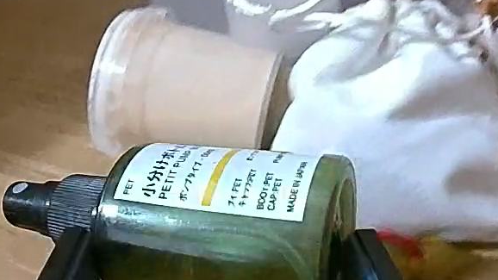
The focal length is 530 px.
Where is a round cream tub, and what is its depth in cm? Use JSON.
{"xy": [177, 81], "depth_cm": 19.5}
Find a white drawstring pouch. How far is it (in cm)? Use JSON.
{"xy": [405, 122], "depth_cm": 16.0}
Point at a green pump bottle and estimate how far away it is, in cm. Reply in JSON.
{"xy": [220, 231], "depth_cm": 10.0}
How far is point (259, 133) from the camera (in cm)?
19.1
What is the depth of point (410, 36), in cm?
17.2
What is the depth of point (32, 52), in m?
0.335
